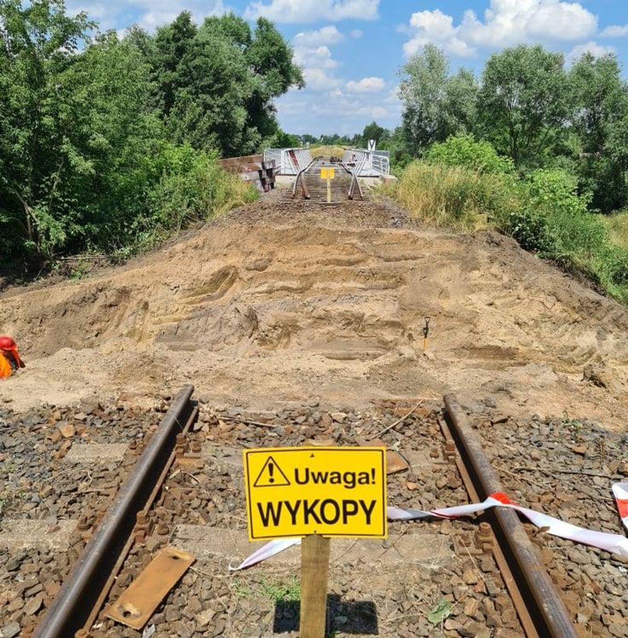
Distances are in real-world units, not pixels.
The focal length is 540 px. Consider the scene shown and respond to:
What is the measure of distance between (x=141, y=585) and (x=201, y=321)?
226 inches

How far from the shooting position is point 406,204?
39.5 ft

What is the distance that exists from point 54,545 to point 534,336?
7.23 meters

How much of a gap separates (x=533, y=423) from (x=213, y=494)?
332 centimetres

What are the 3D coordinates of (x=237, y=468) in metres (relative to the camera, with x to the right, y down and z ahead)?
(-0.68, 1.32, 4.71)

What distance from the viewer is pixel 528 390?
256 inches

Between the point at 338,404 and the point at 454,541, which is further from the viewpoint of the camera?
the point at 338,404

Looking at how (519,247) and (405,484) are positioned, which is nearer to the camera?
(405,484)

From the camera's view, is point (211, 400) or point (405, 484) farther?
point (211, 400)

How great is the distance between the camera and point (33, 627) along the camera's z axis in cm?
301

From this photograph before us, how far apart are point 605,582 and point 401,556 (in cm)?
130

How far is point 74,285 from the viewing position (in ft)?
29.0

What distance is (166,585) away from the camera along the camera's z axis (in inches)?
131

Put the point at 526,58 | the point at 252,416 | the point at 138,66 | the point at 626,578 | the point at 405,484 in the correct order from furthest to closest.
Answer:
the point at 526,58 → the point at 138,66 → the point at 252,416 → the point at 405,484 → the point at 626,578

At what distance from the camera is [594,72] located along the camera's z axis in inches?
1125

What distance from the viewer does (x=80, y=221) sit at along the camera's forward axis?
33.9 feet

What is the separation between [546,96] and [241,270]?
88.3 feet

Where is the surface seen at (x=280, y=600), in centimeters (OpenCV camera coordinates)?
(-21, 172, 326)

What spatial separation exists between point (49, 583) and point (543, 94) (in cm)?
3274

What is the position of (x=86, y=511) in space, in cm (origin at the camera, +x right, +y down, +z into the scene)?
(-170, 144, 400)

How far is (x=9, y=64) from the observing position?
8734 millimetres

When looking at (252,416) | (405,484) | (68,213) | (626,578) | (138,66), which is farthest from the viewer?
(138,66)

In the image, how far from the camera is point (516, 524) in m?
3.63
